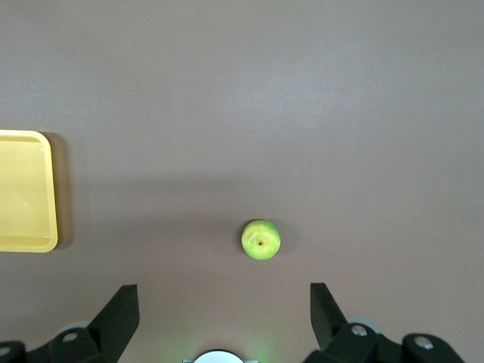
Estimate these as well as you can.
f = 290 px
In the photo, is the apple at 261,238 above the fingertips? yes
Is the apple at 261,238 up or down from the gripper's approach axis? down
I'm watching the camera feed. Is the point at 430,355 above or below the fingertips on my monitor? below
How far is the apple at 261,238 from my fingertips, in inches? 16.9
